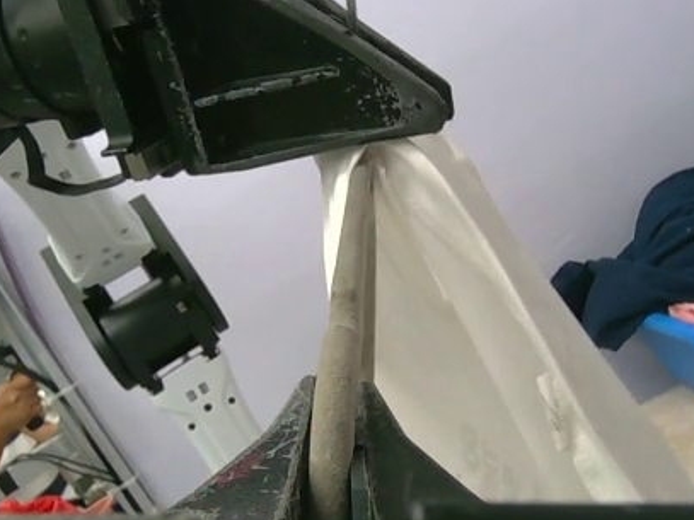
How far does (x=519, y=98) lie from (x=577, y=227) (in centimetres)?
17.1

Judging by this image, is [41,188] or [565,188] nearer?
[41,188]

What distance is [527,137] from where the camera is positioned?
2.635 ft

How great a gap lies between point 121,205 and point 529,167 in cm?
51.1

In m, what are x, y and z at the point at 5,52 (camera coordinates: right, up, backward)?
(-0.113, 0.069, -0.227)

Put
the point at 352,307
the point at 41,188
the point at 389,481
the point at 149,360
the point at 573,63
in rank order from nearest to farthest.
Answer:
1. the point at 389,481
2. the point at 352,307
3. the point at 41,188
4. the point at 149,360
5. the point at 573,63

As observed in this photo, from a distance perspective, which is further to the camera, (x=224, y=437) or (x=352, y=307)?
(x=224, y=437)

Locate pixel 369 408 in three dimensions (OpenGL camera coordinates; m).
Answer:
(0.004, -0.027, -0.121)

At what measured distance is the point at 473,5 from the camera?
0.787 meters

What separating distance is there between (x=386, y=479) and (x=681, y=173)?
815 mm

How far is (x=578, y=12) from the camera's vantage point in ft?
2.587

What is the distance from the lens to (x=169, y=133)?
0.740ft

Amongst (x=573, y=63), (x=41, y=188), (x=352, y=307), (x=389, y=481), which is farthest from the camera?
(x=573, y=63)

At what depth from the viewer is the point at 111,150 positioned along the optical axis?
0.712 feet

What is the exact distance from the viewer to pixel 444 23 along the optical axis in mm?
789

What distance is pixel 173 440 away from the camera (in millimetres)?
827

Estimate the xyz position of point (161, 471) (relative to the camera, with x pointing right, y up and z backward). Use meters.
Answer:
(-0.235, -0.267, -0.831)

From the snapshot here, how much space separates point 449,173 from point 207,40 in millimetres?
88

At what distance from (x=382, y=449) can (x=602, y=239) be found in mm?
782

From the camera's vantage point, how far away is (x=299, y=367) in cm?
82.8

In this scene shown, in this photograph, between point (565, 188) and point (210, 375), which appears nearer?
point (210, 375)

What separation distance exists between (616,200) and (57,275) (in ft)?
2.081

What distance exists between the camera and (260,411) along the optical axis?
83.3 centimetres
